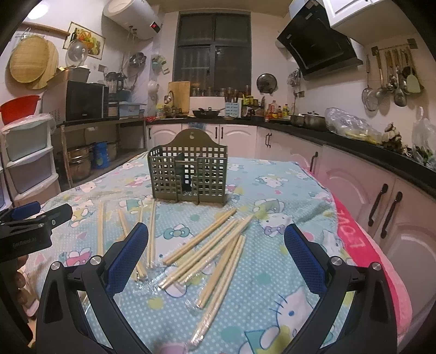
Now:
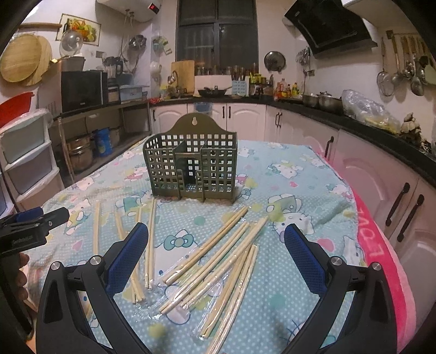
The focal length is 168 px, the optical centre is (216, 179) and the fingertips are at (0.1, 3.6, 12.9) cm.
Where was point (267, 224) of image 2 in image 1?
[253, 220]
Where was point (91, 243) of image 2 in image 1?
[96, 233]
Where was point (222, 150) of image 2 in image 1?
[215, 159]
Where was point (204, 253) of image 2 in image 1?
[198, 241]
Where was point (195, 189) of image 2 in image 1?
[190, 195]
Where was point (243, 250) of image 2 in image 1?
[232, 239]
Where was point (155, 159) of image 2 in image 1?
[157, 166]
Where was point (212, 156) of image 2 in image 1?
[207, 164]
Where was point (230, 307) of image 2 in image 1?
[222, 283]
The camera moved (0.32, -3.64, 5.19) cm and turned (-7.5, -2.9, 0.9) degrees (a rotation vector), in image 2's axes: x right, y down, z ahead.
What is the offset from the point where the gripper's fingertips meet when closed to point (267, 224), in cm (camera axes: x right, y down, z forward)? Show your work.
In image 1: (253, 220)
Lens distortion: small
With the camera's turn undone = (253, 220) rotated by (7.5, 2.9, -0.9) degrees = (262, 197)
Shift in y = 197 - 224 = -27 px
Pixels from centre = 197 - 179 = 18 px
Depth = (focal length · move down - pixels from centre · move ahead) / shift = (168 · (-3.64) - 18 · 5.19) / (-27) = (-611.52 - 93.42) / (-27) = -704.94 / (-27) = 26.1 cm
Right of the camera ≈ 8.4 cm
Down from the camera ≈ 7.4 cm
From the fingertips = (right, down, depth) - fingertips = (8.4, 7.4, 26.1) - (0.1, 3.6, 12.9) = (8.3, 3.8, 13.2) cm
Between the fingers? no
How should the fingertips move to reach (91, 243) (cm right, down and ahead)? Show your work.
In image 1: (96, 233)
Lens distortion: too large to triangulate
Depth by eye ≈ 21.0 cm
Right of the camera ≈ -21.3 cm
Down from the camera ≈ 10.9 cm
From the fingertips = (right, down, depth) - fingertips = (-21.3, 10.9, 21.0) - (0.1, 3.6, 12.9) = (-21.4, 7.3, 8.1) cm
Between the fingers? no
